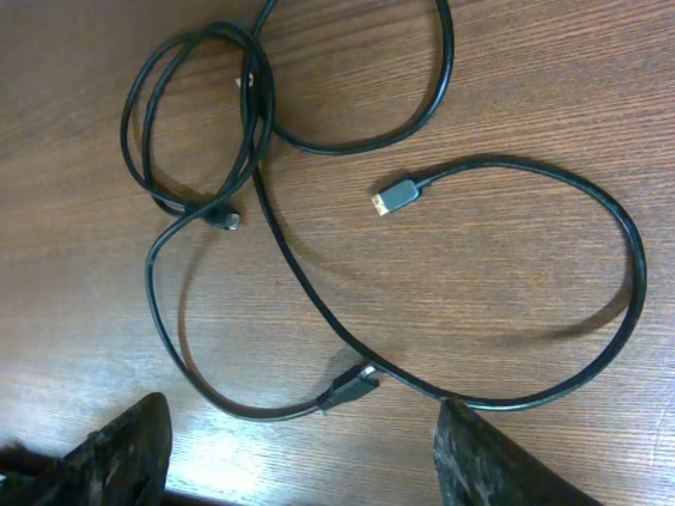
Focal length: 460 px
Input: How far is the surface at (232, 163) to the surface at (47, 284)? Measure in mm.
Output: Straight line: 248 mm.
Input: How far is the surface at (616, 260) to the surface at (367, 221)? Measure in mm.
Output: Straight line: 132 mm.
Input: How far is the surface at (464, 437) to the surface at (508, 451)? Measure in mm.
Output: Straight line: 10 mm.
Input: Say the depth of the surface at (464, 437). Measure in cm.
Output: Around 8.0 cm.
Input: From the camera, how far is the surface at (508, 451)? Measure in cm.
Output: 7.1 cm.
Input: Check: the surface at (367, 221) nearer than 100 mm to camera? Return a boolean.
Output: False
